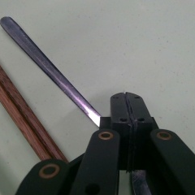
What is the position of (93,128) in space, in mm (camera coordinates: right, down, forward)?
(-2, 20, 113)

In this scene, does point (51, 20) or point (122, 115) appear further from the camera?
point (51, 20)

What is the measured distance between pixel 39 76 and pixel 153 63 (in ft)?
0.268

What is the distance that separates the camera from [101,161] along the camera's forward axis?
58 millimetres

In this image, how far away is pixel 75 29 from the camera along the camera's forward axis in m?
0.137

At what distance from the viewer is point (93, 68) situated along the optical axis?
126 millimetres

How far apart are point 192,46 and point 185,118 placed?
0.059 metres

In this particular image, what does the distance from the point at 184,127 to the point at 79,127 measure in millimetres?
68

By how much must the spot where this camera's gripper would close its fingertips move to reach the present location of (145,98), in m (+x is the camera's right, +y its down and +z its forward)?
(0.018, -0.007, 0.007)

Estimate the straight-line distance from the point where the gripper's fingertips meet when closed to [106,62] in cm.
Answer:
3.7

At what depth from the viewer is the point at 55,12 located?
0.468 feet

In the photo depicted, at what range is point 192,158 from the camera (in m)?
0.057

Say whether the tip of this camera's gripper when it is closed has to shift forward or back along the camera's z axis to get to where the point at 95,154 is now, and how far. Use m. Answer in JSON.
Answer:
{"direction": "back", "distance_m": 0.051}

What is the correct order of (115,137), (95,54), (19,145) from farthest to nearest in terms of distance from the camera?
(95,54), (19,145), (115,137)

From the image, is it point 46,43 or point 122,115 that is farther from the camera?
point 46,43

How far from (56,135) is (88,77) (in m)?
0.044

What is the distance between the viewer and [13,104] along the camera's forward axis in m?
0.115

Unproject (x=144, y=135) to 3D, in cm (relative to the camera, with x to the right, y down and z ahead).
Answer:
(2.1, 1.7, 7.6)

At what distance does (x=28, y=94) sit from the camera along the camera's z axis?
0.120m

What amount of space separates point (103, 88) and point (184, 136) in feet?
0.205

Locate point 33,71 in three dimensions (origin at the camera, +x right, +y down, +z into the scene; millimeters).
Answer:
(-44, -18, 125)

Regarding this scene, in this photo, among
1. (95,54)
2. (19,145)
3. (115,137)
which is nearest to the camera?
(115,137)

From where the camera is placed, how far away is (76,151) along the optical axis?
0.108 meters

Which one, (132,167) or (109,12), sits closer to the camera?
(132,167)

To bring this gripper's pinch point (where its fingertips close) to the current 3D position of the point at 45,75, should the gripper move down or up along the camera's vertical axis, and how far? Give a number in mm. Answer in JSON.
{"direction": "up", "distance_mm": 22}

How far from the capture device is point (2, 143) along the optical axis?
4.30 inches
